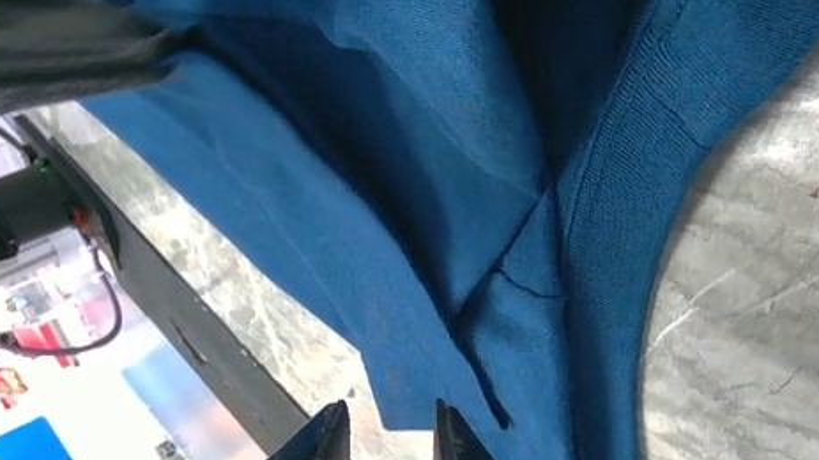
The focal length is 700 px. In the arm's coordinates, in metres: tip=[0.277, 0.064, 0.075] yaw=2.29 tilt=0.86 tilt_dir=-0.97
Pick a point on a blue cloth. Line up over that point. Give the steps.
Blue cloth: at (448, 121)
Going straight down, the gripper lands at: (555, 309)
Error right in the image ~ -0.028 m
Error up in the image ~ 0.043 m
Image right, in the arm's axes = (cos(yaw), sin(yaw)) = (cos(2.29), sin(2.29)) = (-0.659, 0.752)
Image up, in the arm's axes = (-sin(yaw), cos(yaw)) = (-0.752, -0.659)
Move = error right * image right + error up * image up = -0.028 * (-0.659, 0.752) + 0.043 * (-0.752, -0.659) = (-0.014, -0.049) m
Goal = tip + move = (0.277, 0.064) + (-0.014, -0.049) = (0.263, 0.015) m
Distance to move = sqrt((-0.014)**2 + (-0.049)**2) = 0.051 m
Lined up before moving (within 0.02 m)? 0.051 >= 0.02, so no
